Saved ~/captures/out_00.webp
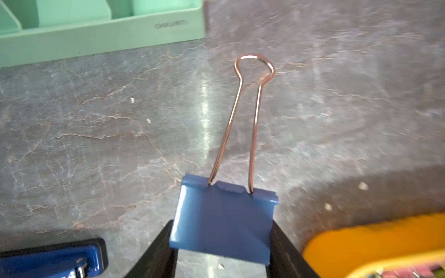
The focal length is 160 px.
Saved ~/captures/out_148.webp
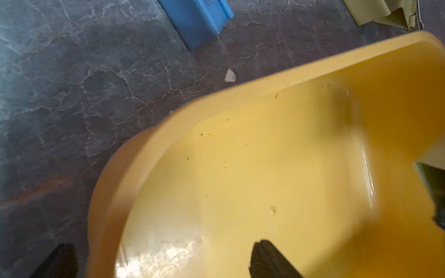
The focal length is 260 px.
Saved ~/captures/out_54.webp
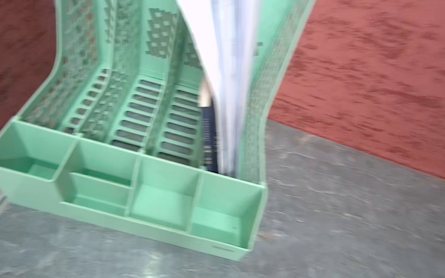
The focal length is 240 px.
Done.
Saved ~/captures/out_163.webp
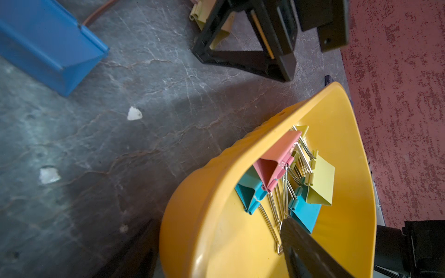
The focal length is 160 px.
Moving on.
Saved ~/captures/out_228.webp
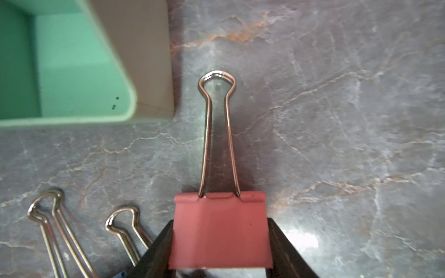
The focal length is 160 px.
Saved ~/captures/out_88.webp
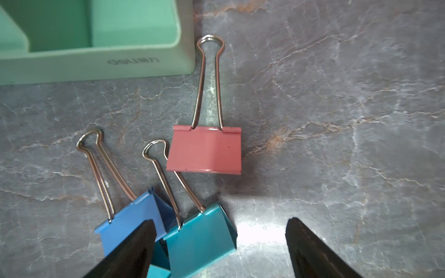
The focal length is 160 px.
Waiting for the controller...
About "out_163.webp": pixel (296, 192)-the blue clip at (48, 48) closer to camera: The blue clip at (48, 48).
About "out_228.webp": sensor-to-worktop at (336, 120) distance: 9.4 cm.
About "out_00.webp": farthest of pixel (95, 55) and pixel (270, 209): Pixel (95, 55).
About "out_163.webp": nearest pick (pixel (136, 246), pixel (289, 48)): Pixel (136, 246).
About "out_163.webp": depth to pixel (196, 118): 12.9 cm.
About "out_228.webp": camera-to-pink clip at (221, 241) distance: 7.8 cm.
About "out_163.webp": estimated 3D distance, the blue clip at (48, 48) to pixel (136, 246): 8.8 cm.
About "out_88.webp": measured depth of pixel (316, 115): 12.2 cm.
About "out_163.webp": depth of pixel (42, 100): 7.6 cm.
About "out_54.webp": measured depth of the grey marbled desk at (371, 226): 45.2 cm.
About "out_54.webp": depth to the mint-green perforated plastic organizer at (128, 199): 31.0 cm.
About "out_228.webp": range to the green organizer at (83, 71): 9.2 cm.
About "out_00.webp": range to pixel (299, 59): 18.4 cm.
